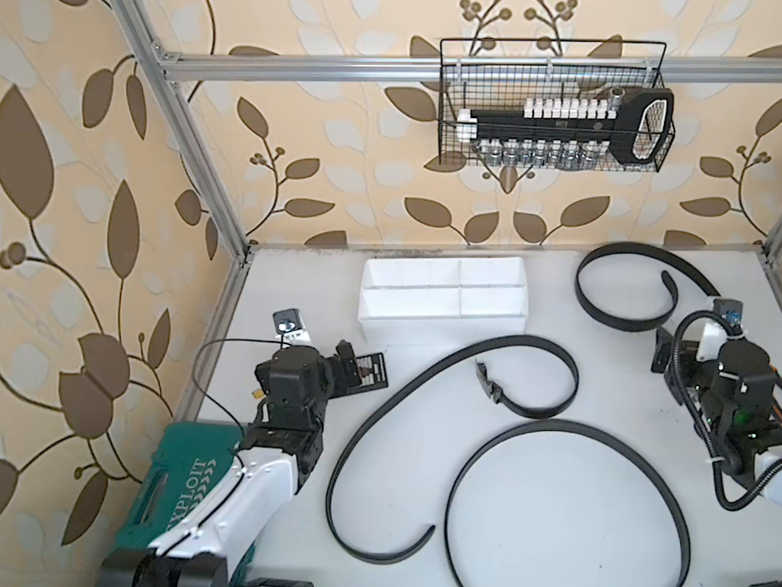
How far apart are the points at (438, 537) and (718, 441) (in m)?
0.428
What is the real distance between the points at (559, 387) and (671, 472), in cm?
22.8
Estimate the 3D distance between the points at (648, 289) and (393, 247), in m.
0.556
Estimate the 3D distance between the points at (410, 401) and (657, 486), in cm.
43.4
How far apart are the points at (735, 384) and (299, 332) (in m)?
0.566
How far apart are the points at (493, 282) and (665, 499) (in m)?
0.526
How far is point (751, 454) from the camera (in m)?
0.634
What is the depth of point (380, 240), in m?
1.254
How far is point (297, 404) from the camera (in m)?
0.666
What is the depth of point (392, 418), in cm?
98.2
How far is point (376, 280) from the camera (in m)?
1.161
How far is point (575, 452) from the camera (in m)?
0.936
